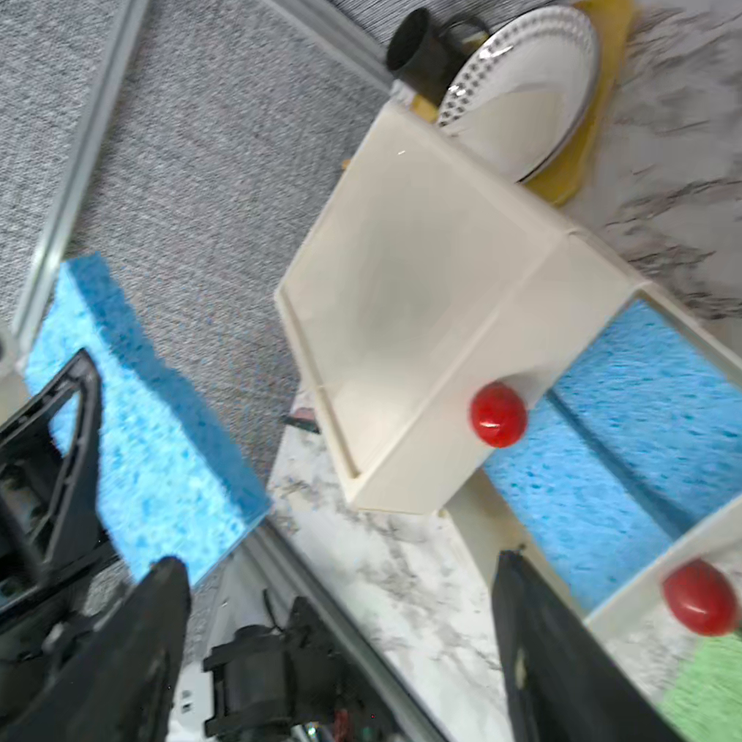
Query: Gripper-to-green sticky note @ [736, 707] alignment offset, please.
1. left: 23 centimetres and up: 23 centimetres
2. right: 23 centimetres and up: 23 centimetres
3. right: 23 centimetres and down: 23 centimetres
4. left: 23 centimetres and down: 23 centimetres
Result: 3
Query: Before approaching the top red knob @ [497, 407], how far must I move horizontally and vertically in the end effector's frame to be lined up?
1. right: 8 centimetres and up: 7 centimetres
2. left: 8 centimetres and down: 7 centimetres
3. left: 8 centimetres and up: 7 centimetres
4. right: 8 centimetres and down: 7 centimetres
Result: 4
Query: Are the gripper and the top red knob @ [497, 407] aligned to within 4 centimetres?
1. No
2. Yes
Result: 1
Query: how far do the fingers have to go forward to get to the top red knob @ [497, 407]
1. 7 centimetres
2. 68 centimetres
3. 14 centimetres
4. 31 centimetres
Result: 3
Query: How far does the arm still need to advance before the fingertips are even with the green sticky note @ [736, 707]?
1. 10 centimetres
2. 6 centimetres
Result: 1
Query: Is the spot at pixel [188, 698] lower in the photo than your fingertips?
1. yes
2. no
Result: 1
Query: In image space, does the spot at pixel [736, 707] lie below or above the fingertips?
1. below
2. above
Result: 1
